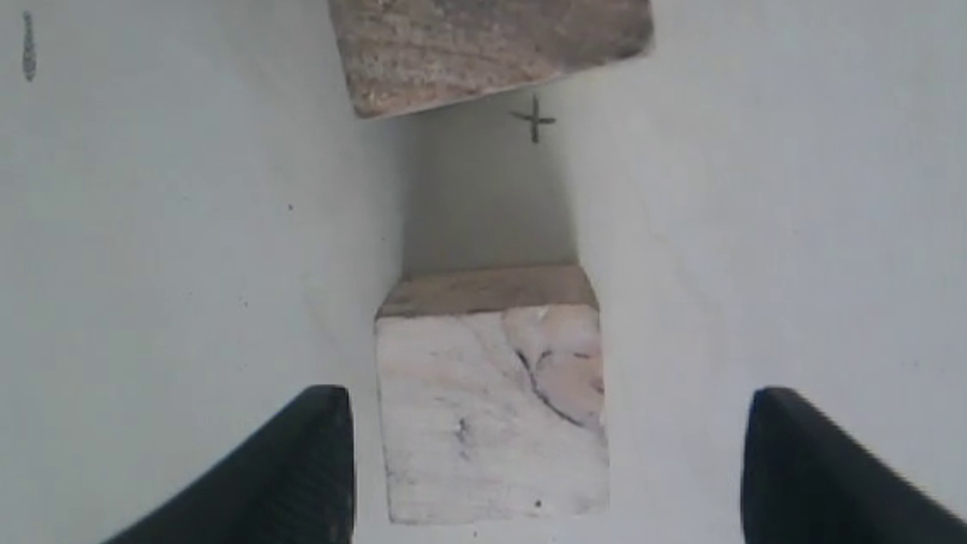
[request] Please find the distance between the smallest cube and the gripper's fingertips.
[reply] 2.8 cm.
